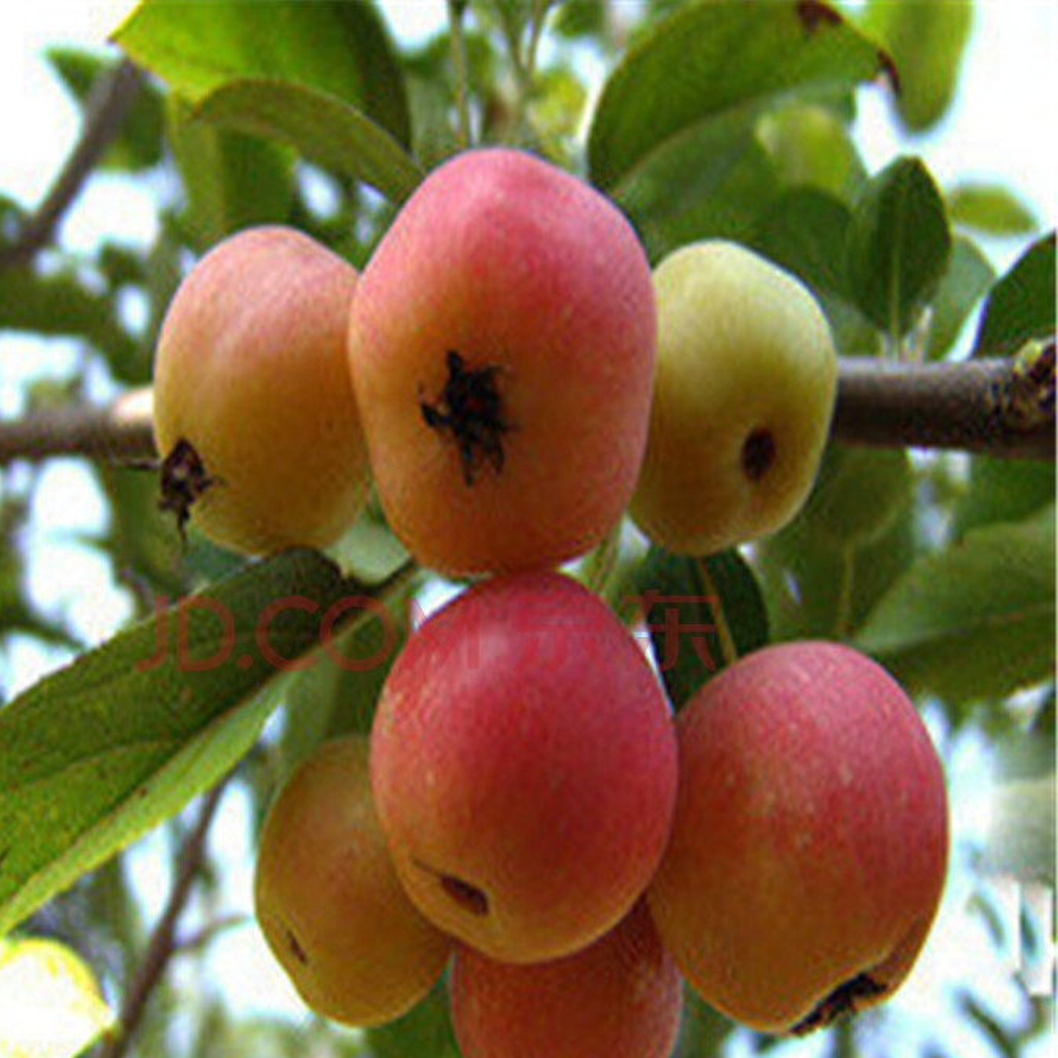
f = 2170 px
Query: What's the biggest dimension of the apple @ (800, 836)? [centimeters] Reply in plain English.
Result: Looks like 3.7 cm.
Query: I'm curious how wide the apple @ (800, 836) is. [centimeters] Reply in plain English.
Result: Maybe 2.6 cm.
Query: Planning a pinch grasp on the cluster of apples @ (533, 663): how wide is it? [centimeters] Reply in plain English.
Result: About 8.4 cm.
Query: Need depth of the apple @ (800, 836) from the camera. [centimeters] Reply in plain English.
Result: The apple @ (800, 836) sits about 20.1 cm away.
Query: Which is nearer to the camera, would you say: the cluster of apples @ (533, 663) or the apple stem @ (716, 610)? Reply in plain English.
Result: I'd say the cluster of apples.
